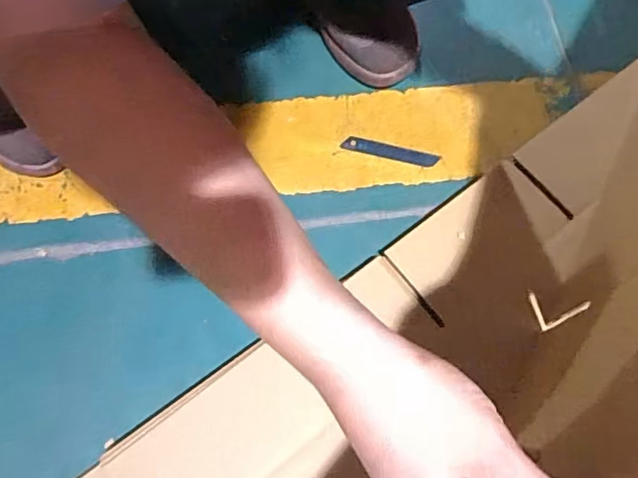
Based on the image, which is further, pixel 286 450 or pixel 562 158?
pixel 562 158

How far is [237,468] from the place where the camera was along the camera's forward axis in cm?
43.5

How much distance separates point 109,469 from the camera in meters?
0.434

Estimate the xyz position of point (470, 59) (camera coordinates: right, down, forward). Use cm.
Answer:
(17.3, -20.4, 62.1)

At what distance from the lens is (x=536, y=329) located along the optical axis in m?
0.481

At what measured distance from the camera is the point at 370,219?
0.547 m

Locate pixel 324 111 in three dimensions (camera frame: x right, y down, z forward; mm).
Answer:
(6, -138, 589)

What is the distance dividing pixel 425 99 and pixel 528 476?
0.458m

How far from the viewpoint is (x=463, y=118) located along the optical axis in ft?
1.944

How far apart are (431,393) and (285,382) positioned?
26.0 cm

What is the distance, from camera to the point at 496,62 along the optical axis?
0.623m

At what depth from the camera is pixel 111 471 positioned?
43.3 centimetres

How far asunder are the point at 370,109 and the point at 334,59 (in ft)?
0.233

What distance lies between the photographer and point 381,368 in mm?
218

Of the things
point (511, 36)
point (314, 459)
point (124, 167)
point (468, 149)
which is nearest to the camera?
point (124, 167)

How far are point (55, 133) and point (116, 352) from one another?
0.965 feet

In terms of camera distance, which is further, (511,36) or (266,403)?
(511,36)

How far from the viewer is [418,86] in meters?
0.606

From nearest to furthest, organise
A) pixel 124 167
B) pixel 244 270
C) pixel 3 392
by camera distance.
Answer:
1. pixel 244 270
2. pixel 124 167
3. pixel 3 392

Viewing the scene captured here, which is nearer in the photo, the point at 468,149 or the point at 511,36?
the point at 468,149

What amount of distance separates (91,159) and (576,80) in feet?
1.776

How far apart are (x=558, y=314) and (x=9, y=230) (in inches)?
20.47

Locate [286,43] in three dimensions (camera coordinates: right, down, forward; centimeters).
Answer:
(-3.7, -22.2, 61.8)
